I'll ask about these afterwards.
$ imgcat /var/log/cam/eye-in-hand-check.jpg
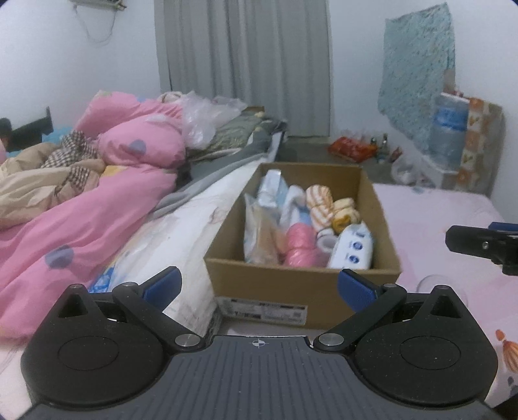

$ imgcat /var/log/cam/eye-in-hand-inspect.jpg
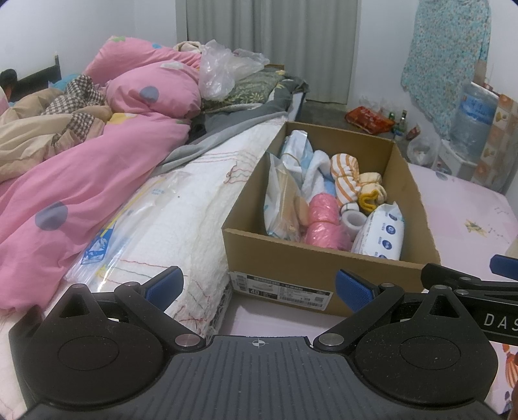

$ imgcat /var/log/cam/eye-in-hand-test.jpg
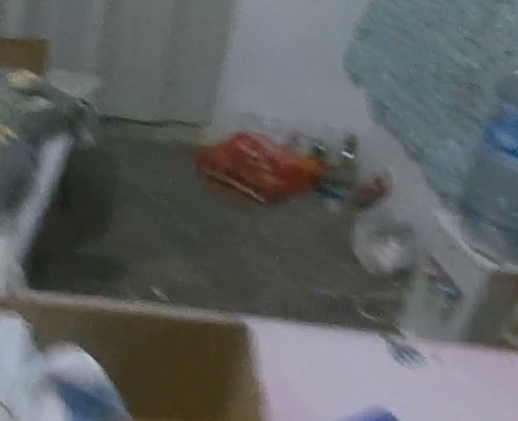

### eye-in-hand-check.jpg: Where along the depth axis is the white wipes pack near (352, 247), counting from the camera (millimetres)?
301 mm

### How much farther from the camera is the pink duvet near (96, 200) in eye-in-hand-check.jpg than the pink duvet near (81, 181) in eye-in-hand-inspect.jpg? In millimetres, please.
77 mm

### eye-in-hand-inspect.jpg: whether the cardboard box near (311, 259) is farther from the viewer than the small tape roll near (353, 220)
No

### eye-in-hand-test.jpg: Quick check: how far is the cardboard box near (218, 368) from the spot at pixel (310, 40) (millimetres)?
2373 mm

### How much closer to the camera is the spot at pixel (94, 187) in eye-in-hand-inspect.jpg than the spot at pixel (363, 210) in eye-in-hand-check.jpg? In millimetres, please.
153 mm

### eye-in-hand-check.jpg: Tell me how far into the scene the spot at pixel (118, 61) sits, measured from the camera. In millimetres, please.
2171 mm

